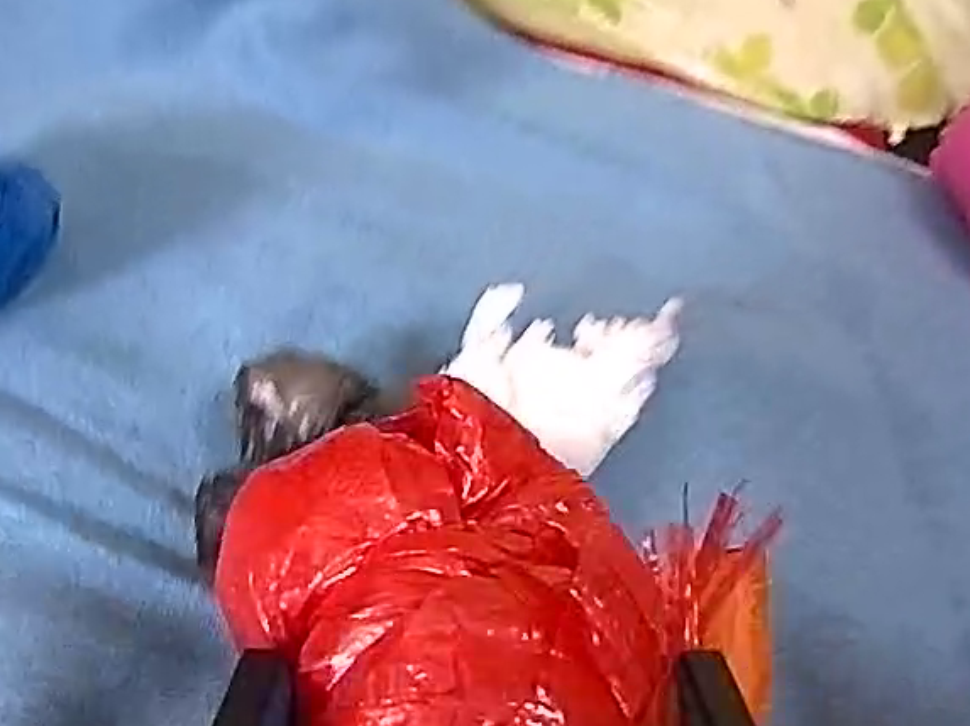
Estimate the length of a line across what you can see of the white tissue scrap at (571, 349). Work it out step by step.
Real size ≈ 6.1 cm
Opposite edges: (483, 292), (647, 398)
Size in the image = sqrt((647 - 483)^2 + (398 - 292)^2) = 195 px
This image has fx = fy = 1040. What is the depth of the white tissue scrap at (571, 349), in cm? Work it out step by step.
Distance = focal length * real size / size in the image = 1040 * 6.1 / 195 = 32.5 cm
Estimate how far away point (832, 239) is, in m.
0.549
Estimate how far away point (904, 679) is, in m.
0.298
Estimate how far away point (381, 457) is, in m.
0.133
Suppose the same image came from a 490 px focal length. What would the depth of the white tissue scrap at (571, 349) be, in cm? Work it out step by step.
Distance = focal length * real size / size in the image = 490 * 6.1 / 195 = 15.3 cm
